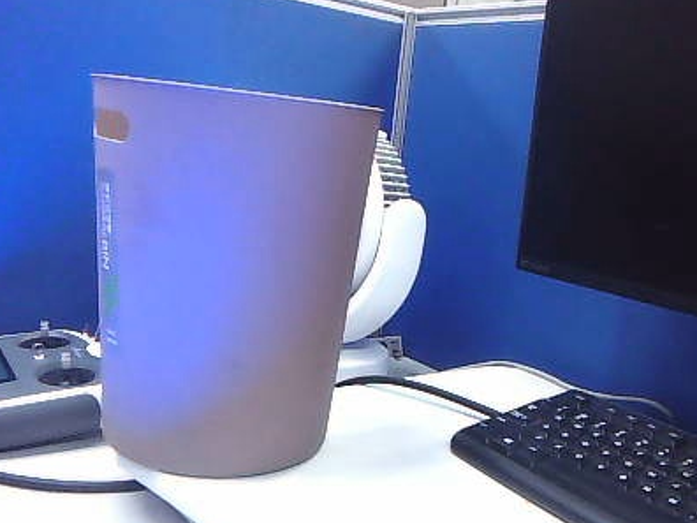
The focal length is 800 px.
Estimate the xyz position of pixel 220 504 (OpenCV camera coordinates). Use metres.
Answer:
(-0.081, 0.155, 0.509)

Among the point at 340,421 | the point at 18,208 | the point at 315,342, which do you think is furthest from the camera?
the point at 18,208

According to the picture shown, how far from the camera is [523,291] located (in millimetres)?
895

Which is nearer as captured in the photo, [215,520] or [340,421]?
[215,520]

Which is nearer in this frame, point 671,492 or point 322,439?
point 671,492

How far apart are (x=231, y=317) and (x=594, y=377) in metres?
0.456

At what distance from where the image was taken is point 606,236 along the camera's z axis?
2.058ft

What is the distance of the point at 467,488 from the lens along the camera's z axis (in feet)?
1.824

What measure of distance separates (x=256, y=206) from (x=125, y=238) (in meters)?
0.090

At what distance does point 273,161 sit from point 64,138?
40.7 centimetres

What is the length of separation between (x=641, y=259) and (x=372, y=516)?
283mm

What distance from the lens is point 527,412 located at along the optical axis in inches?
25.15

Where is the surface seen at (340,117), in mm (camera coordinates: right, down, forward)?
(-5, -89, 499)

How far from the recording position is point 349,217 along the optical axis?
0.537 metres

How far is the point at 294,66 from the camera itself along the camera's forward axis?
0.960m

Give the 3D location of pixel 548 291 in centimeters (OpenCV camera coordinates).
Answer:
(21.8, 3.3, 86.3)

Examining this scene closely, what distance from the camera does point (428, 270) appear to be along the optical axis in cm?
102.7

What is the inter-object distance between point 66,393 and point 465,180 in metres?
0.515

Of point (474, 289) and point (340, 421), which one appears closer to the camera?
point (340, 421)

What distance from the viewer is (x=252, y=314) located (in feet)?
1.689

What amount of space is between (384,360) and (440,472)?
29.9 centimetres

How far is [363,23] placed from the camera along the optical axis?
1008 millimetres

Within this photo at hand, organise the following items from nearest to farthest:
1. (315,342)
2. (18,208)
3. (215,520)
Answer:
(215,520)
(315,342)
(18,208)
